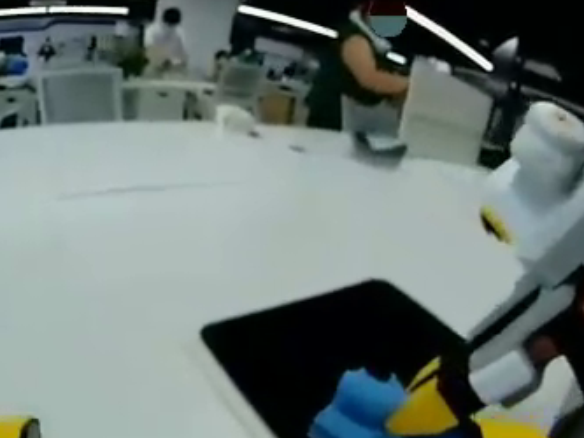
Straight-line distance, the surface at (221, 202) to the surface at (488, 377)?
44.3 centimetres

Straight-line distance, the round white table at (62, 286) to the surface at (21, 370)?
10.6 centimetres

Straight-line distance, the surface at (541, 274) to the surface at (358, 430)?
13.4 centimetres

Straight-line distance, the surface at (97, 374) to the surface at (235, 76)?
331.9 centimetres

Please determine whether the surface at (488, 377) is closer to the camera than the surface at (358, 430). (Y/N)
Y

